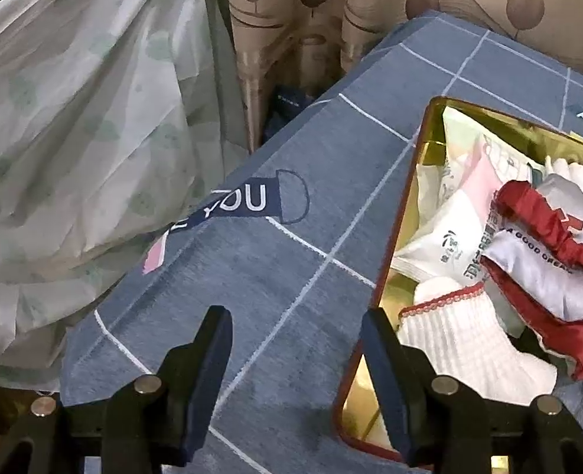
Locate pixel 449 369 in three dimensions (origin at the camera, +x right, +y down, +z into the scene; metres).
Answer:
(0.072, 0.062, 0.148)

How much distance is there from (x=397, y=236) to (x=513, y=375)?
9.3 cm

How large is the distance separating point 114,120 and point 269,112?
297 mm

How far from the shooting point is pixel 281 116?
0.685 meters

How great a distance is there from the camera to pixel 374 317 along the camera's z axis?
4.37 inches

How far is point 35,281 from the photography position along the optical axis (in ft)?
1.811

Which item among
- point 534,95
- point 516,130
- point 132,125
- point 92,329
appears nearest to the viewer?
point 92,329

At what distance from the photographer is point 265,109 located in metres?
0.658

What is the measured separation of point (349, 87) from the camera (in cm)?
29.7

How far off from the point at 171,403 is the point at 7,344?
0.658m

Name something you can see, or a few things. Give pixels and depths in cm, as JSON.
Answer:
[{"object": "blue checked cloth", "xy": [279, 259], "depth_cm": 22.8}]

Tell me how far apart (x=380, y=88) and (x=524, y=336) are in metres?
0.239

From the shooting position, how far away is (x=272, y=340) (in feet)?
0.660

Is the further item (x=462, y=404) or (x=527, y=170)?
(x=527, y=170)

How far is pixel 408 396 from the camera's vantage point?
7.5 cm

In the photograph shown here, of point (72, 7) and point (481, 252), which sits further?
point (72, 7)

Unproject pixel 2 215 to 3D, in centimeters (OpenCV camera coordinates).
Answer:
(-47.0, -2.7, 45.1)

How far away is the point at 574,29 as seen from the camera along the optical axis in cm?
29.5
